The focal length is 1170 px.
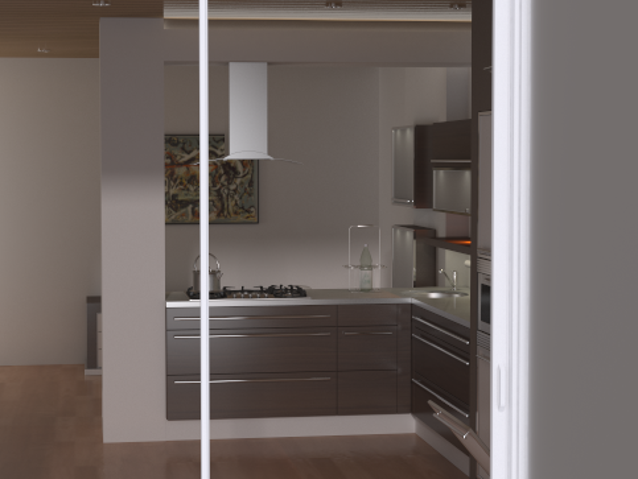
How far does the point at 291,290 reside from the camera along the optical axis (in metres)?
7.62

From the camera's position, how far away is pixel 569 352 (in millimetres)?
4288

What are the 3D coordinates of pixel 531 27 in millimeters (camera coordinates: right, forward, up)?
(744, 4181, 748)

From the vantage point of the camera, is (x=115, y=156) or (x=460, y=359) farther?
(x=115, y=156)

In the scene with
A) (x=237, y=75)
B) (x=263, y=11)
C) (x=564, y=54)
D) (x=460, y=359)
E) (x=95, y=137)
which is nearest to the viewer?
(x=564, y=54)

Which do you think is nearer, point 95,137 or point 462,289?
point 462,289

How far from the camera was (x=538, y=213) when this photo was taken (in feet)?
13.9

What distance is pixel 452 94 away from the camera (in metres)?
8.24

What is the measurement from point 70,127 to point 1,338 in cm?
195

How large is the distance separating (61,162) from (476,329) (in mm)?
5008

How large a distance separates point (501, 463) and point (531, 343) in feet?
1.49

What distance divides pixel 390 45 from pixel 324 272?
11.2 ft

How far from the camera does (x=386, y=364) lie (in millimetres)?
7672

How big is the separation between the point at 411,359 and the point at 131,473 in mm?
2035

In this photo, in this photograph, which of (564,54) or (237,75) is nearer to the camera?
(564,54)

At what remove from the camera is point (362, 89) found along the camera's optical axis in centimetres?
1060

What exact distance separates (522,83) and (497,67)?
0.35 feet

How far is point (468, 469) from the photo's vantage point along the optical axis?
22.2 ft

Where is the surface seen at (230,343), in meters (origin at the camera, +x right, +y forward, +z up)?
(-0.56, 7.46, -0.66)

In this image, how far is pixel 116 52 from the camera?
7.27m

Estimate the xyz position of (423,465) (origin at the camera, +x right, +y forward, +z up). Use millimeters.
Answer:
(608, 7018, -1328)

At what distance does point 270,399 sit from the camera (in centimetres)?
753

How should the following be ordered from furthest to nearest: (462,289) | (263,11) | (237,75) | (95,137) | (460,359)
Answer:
(95,137)
(462,289)
(237,75)
(263,11)
(460,359)
